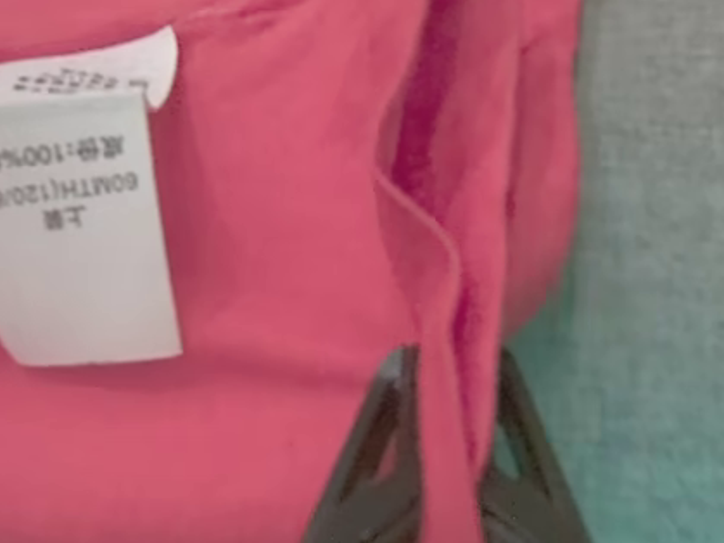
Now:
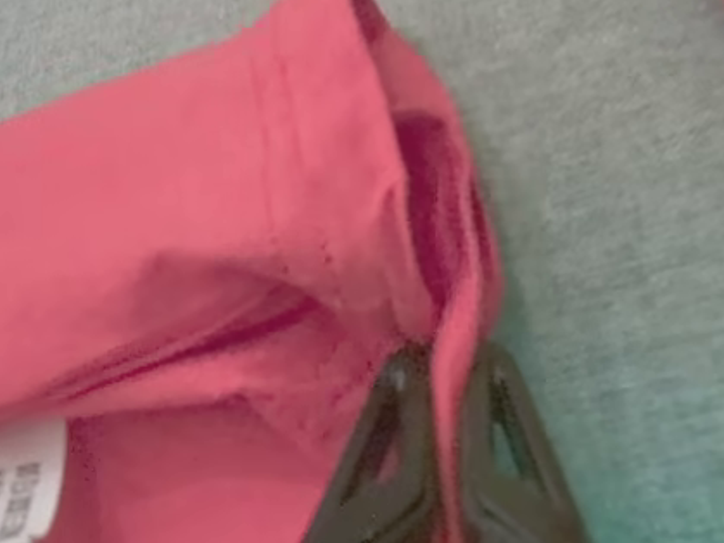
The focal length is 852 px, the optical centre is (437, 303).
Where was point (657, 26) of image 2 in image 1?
out of view
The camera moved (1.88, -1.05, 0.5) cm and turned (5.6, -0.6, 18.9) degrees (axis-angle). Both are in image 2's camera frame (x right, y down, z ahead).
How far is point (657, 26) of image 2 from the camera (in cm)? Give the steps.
In image 1: out of view, so can't triangulate
Estimated depth ≈ 13.7 cm
